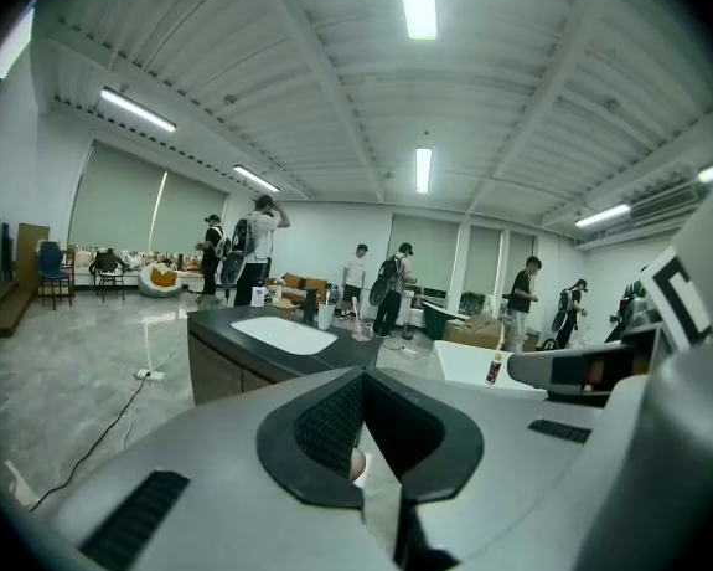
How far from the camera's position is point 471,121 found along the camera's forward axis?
1.418 m

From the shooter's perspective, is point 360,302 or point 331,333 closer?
point 331,333

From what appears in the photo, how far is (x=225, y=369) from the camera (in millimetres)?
590

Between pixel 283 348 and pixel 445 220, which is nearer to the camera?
pixel 283 348

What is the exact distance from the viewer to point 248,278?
2173mm

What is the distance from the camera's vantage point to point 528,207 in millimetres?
2814

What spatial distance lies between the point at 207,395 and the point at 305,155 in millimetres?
3497

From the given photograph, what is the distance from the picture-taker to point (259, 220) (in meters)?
2.024

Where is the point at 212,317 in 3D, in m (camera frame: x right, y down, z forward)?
(-0.639, 0.145, 0.713)

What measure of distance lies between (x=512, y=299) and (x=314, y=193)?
4816mm

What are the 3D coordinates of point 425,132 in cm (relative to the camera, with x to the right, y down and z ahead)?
(85.3, -188.8, 181.9)

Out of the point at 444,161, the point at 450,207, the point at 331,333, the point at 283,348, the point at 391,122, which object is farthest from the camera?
the point at 450,207

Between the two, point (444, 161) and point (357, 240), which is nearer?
point (444, 161)

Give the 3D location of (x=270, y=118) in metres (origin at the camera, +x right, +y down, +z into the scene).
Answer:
(-1.160, -2.221, 1.853)

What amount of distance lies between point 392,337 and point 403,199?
9.602 ft

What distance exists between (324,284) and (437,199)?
10.406 ft

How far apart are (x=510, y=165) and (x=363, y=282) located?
349.7 cm

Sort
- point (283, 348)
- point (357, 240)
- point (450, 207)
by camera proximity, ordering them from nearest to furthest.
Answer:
point (283, 348), point (450, 207), point (357, 240)

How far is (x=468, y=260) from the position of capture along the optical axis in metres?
3.753

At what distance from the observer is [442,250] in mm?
3958

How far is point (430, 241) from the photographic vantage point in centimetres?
402.1

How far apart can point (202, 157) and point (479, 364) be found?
18.031 feet

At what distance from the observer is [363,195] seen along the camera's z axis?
407.4 cm
